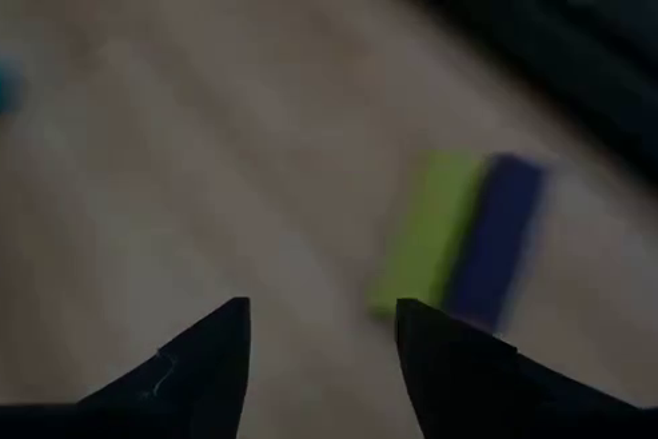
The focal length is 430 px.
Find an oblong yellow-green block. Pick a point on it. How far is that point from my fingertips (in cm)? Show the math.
Where the fingertips would meet: pixel (323, 317), depth: about 10.9 cm
Oblong yellow-green block: pixel (446, 186), depth: about 18.0 cm
Ahead = object depth - fingertip depth = 18.0 - 10.9 = 7.1 cm
Right of the fingertips: about 5.8 cm
Down from the fingertips: about -4.3 cm
Total distance = sqrt(ahead^2 + right^2 + down^2) = sqrt(7.1^2 + 5.8^2 + (-4.3)^2) = 10.1 cm
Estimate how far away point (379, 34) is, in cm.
22.8
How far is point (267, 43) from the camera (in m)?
0.233
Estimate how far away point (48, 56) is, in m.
0.245
